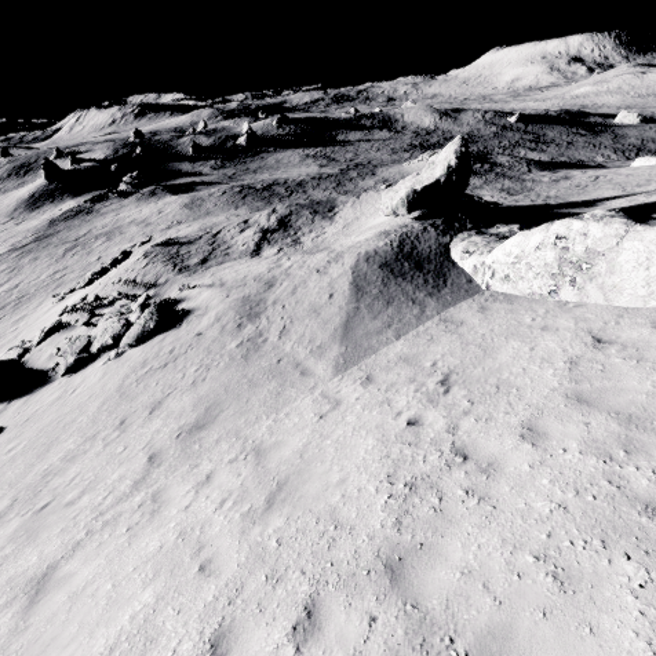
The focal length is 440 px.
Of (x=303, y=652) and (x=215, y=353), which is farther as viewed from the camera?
(x=215, y=353)

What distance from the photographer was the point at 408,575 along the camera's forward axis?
203 inches

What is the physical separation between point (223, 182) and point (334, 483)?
63.3 metres

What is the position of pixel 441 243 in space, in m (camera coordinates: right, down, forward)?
(4.22, -3.16, 16.24)

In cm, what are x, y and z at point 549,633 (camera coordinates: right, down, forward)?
(202, 278, 406)

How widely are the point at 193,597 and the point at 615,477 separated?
5.64 meters

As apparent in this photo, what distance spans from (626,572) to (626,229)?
327 inches

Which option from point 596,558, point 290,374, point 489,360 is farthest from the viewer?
point 290,374

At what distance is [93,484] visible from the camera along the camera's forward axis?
9.98 metres

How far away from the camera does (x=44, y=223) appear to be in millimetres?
52687

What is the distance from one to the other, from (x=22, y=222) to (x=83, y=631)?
63795mm

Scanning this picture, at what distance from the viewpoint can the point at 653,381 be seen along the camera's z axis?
6.92 meters

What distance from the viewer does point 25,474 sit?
11.4m

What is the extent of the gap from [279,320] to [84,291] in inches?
639

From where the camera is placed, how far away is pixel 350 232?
75.1 feet

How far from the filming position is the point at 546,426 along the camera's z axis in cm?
678

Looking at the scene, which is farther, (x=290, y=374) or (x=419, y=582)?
(x=290, y=374)

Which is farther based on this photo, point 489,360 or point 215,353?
point 215,353

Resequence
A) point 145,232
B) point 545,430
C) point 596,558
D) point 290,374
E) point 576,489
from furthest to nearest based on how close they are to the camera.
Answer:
point 145,232, point 290,374, point 545,430, point 576,489, point 596,558

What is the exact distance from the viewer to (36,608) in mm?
6975

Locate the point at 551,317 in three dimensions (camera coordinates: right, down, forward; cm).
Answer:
(528, -26, 1035)

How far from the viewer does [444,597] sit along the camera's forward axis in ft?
15.6

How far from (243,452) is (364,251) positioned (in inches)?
358
